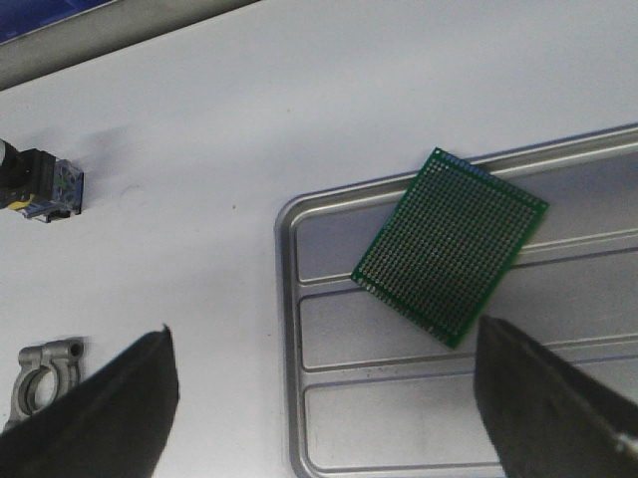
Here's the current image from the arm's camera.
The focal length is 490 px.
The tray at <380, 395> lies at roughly 9.1 inches from the camera.
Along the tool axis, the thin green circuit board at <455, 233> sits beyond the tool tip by 5.1 inches.
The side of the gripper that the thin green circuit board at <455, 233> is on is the right.
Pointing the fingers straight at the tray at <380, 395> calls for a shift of 1.0 inches right and 3.3 inches down.
